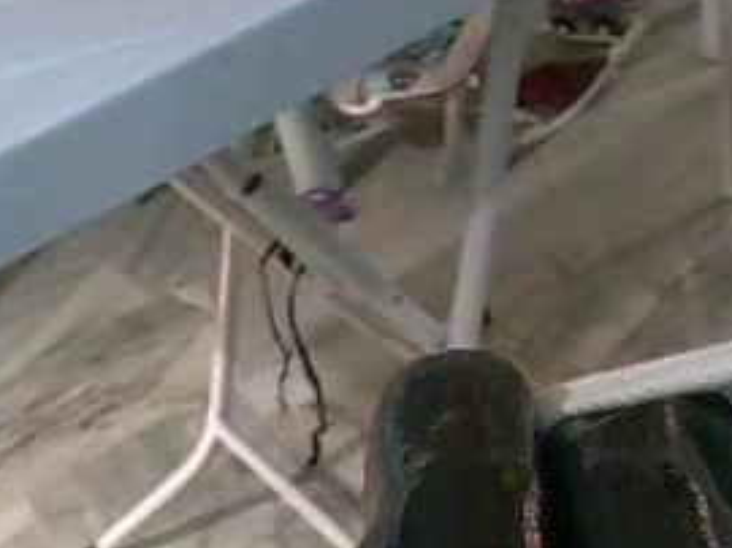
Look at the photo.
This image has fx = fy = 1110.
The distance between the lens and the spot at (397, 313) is 33.2 inches.
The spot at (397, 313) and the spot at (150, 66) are 17.0 inches apart.
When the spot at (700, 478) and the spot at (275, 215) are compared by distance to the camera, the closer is the spot at (700, 478).
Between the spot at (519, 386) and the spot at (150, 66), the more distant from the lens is the spot at (150, 66).
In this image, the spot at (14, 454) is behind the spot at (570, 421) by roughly 55.8 inches.
